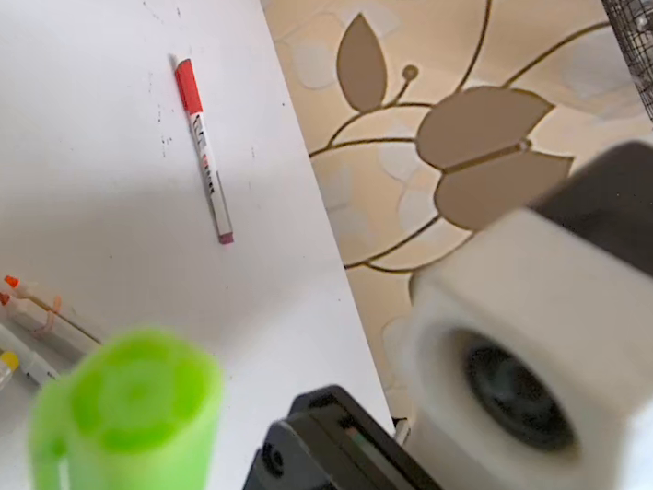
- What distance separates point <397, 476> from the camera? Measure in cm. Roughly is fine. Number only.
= 16
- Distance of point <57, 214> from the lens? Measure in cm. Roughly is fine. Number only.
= 30
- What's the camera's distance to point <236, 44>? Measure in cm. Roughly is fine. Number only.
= 63
